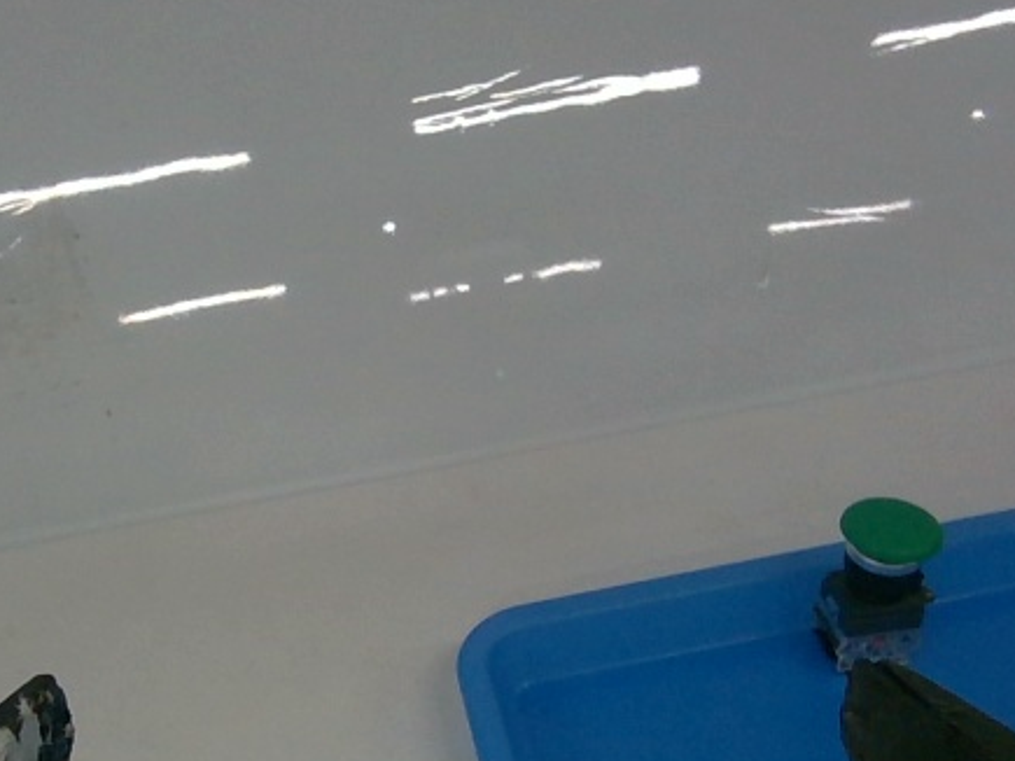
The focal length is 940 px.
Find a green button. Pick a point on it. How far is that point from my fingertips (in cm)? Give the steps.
Where the fingertips would meet: pixel (463, 704), depth ~ 10.0 cm
Green button: pixel (885, 528), depth ~ 38.9 cm
Forward = object depth - fingertip depth = 38.9 - 10.0 = 28.9 cm
Right of the fingertips ~ 20.0 cm
Down from the fingertips ~ -0.7 cm
Straight-line distance = sqrt(forward**2 + right**2 + down**2) = sqrt(28.9**2 + 20.0**2 + (-0.7)**2) = 35.2 cm
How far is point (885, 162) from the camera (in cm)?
58.7
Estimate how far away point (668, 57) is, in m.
0.559
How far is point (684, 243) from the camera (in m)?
0.590
